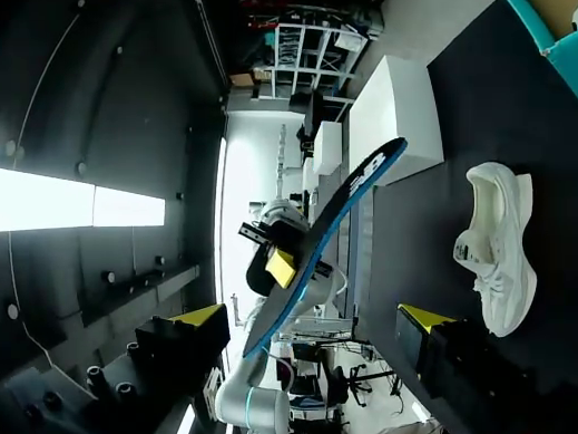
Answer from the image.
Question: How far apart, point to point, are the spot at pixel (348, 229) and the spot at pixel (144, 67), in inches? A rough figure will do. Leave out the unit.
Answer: 141

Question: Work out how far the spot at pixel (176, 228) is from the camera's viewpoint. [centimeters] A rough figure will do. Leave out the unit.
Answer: 456

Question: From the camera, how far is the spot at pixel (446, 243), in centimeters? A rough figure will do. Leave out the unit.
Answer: 47

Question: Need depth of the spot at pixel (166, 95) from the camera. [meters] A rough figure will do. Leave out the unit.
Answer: 3.39

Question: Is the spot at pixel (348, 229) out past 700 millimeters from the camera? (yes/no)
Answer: yes

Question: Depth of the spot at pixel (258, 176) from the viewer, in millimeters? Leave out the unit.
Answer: 4949

